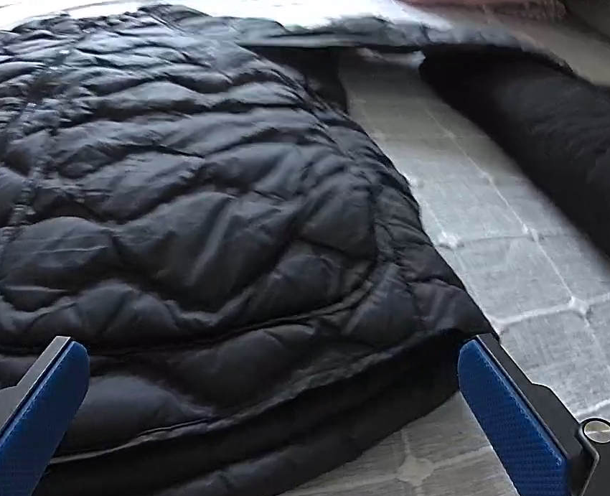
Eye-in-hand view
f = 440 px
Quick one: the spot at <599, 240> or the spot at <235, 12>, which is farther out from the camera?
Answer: the spot at <235, 12>
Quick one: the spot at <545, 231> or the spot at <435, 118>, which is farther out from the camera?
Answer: the spot at <435, 118>
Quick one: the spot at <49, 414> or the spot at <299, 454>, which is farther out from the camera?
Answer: the spot at <299, 454>
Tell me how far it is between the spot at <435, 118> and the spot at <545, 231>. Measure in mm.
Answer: 177 mm
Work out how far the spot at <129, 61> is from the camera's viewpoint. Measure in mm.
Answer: 422 mm
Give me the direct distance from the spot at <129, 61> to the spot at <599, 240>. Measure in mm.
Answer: 483 mm
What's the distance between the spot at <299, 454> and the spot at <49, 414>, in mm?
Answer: 119 mm
